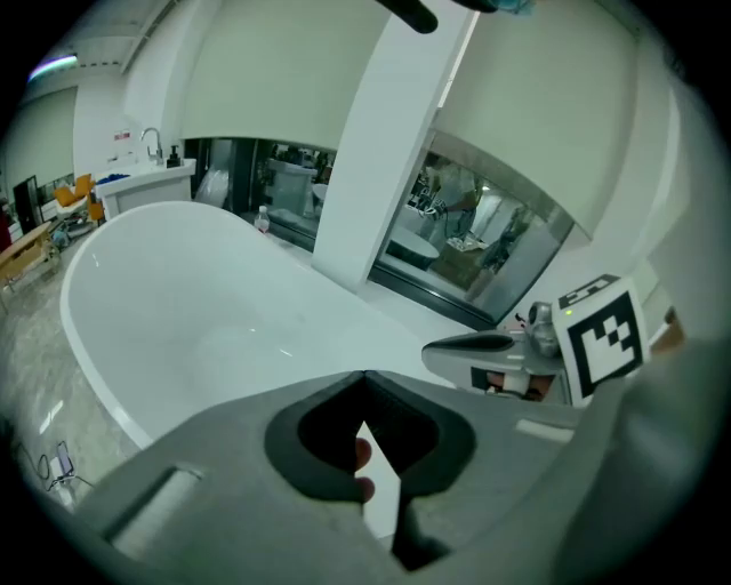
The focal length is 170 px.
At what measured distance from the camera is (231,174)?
735 mm

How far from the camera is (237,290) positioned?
2.009 ft

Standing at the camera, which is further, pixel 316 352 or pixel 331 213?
pixel 316 352

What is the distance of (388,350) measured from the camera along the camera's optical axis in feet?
1.844

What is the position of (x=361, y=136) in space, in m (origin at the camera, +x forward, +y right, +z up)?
(0.377, -0.016, 0.421)

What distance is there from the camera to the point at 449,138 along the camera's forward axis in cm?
41.2

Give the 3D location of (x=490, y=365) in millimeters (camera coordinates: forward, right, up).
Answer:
(117, 100, -61)

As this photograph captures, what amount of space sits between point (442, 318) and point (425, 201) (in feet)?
1.787

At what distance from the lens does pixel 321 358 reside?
26.16 inches

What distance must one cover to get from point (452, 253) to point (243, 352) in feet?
3.408

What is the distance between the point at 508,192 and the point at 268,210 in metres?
1.269

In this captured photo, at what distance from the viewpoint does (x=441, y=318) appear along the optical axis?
78.8cm

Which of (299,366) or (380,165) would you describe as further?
(299,366)

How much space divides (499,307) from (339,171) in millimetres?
952

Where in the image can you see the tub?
(194, 320)

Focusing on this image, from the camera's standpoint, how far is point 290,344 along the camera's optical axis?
2.225 ft

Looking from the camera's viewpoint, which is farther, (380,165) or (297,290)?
(297,290)

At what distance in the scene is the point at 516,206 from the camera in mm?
554
